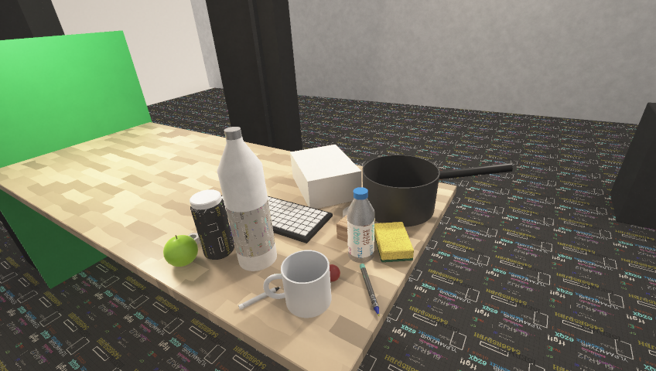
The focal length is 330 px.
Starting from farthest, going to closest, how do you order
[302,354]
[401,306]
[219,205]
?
[401,306] → [219,205] → [302,354]

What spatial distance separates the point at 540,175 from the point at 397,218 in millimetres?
1991

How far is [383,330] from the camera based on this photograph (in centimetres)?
127.6

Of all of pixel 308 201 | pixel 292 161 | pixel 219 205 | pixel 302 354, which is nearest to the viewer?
pixel 302 354

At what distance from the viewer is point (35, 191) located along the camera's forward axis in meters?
1.125

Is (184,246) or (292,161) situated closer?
(184,246)

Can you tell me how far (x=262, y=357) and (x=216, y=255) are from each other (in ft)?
2.156

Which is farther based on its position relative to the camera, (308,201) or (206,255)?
(308,201)

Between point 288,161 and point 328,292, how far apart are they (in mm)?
710

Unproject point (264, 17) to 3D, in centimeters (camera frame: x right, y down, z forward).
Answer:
(-40.7, -108.5, 210.7)

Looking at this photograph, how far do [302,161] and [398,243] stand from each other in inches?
16.04

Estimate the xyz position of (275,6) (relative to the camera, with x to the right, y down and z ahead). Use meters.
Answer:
(-0.333, -1.126, 2.055)

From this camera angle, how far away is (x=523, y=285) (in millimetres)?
1436

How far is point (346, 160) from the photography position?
98.8 centimetres

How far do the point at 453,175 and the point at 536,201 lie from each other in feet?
5.058

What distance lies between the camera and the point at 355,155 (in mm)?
2786

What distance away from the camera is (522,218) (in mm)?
1873

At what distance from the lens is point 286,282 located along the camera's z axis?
578 mm

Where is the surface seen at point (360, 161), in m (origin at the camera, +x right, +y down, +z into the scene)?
(0.262, -0.193, 2.670)

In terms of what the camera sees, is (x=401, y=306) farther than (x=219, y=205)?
Yes

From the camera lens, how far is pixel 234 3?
86.22 inches

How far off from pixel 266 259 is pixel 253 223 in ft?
0.333

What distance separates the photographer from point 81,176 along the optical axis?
121.2 cm
